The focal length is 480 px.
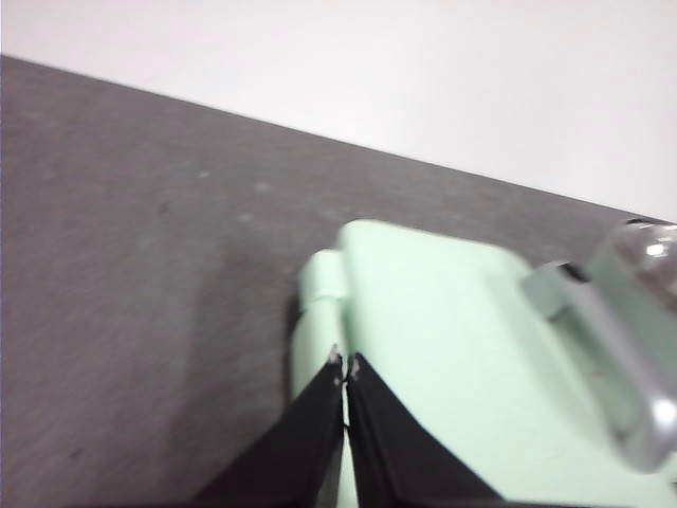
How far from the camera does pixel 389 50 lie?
2.131 ft

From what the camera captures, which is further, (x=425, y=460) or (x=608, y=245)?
(x=608, y=245)

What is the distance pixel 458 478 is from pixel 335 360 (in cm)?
4.9

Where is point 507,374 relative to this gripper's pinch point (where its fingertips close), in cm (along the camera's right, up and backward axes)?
(9.1, -3.9, -15.3)

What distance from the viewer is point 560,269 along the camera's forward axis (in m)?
0.321

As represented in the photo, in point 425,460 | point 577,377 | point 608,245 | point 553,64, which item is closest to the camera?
point 425,460

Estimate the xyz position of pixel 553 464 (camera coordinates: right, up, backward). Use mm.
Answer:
(100, -101, -234)

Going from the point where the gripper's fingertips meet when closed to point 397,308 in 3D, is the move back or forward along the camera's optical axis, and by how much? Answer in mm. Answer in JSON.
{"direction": "forward", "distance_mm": 171}

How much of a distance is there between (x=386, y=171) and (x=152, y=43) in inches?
13.49

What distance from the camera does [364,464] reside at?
9.7cm

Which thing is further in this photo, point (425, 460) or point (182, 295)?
point (182, 295)

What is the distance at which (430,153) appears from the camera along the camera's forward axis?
755 millimetres

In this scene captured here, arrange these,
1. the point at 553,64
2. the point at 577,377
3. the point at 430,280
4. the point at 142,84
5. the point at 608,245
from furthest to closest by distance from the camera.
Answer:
the point at 553,64
the point at 142,84
the point at 608,245
the point at 430,280
the point at 577,377

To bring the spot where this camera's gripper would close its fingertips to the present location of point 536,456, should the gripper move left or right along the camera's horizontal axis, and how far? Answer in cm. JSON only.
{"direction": "right", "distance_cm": 9.1}

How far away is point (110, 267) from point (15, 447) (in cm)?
15.0

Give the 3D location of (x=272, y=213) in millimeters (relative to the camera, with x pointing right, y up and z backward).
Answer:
(-77, 43, -501)

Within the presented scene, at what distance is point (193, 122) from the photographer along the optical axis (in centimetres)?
61.4

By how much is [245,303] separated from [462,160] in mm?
507

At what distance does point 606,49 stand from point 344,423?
0.762 metres

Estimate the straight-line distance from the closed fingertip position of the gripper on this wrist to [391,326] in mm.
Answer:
158

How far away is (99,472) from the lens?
0.822 feet

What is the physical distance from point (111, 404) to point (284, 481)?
25.2 cm

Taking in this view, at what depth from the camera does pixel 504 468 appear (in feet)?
0.730

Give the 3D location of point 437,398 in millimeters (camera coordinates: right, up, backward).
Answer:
(46, -73, -244)

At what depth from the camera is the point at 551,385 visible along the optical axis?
280 millimetres

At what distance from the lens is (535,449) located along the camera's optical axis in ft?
0.779
